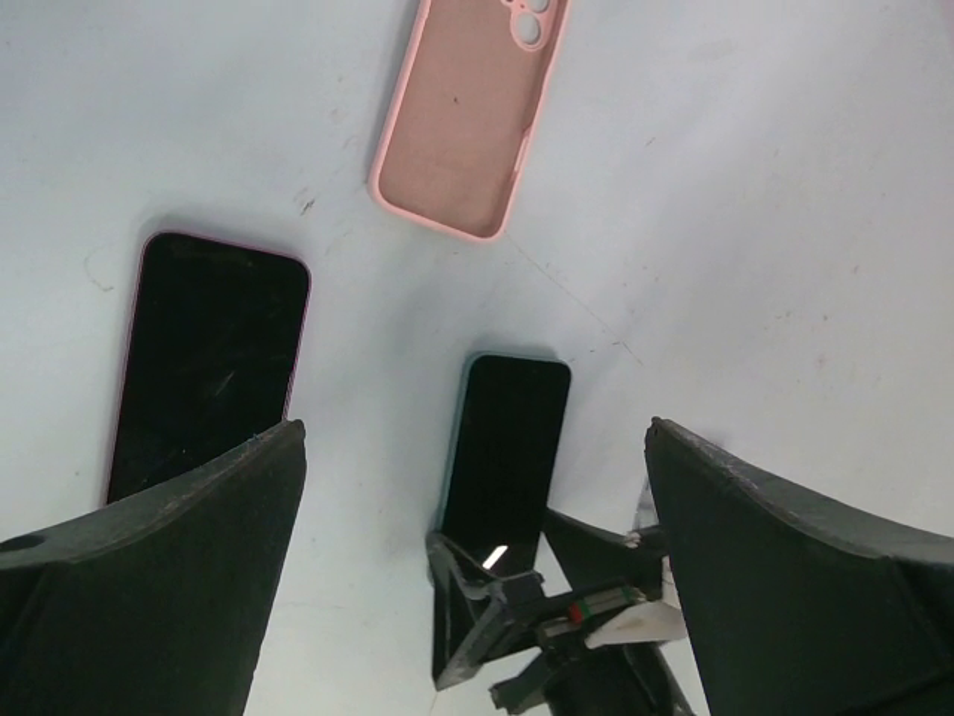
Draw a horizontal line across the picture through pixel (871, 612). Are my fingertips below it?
No.
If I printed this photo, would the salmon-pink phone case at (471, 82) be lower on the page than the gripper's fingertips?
No.
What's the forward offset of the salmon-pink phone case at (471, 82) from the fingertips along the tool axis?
Close to 21.8 centimetres.
